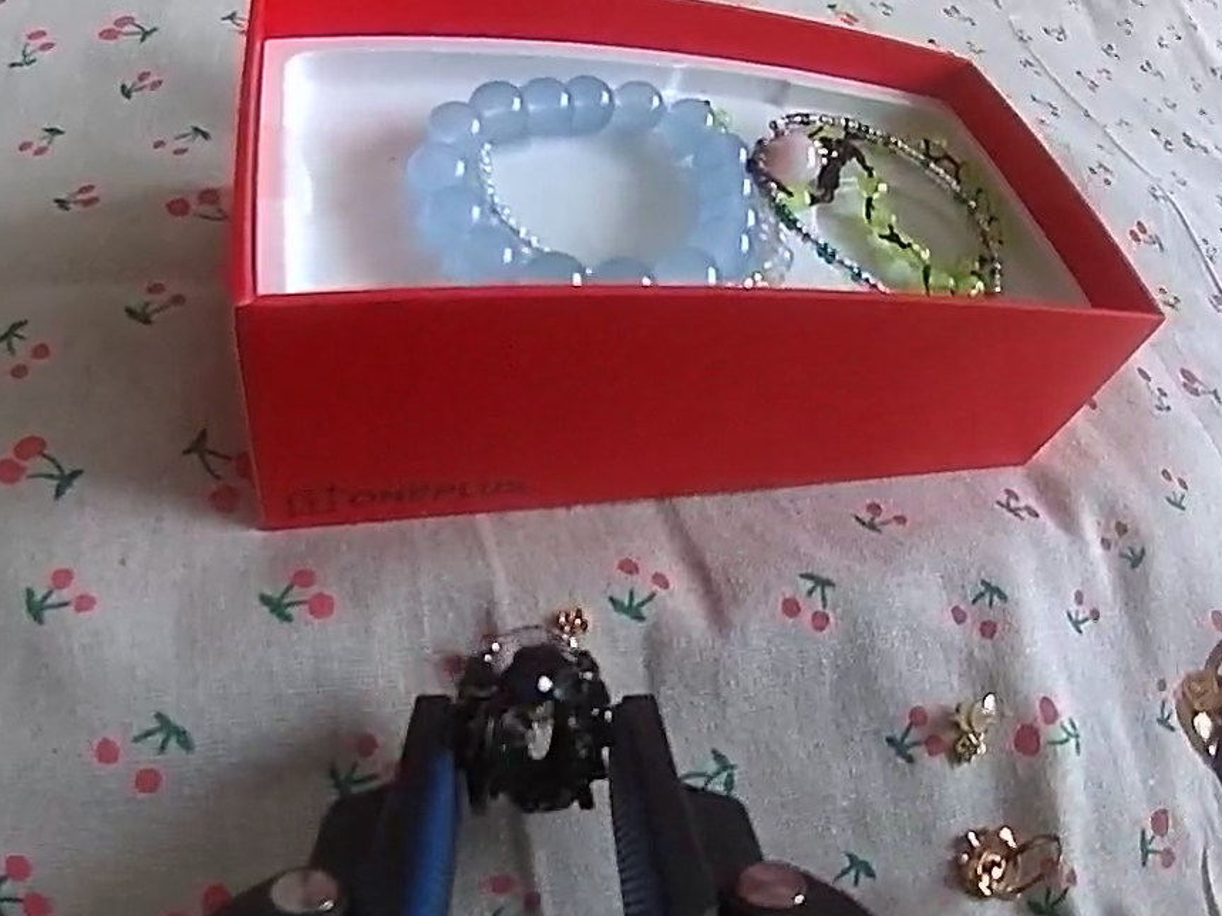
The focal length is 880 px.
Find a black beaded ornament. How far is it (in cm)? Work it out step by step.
Position in the image: (541, 750)
Edge pixels: (532, 630), (532, 812)
Apparent size = 812 - 630 = 182 px
True size ≈ 2.6 cm
Depth = focal length · true size / apparent size = 880 · 2.6 / 182 = 12.6 cm
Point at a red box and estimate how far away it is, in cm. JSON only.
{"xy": [669, 408], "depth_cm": 13.8}
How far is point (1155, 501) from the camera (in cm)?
18.3
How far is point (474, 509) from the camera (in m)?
0.152
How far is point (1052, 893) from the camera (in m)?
0.132
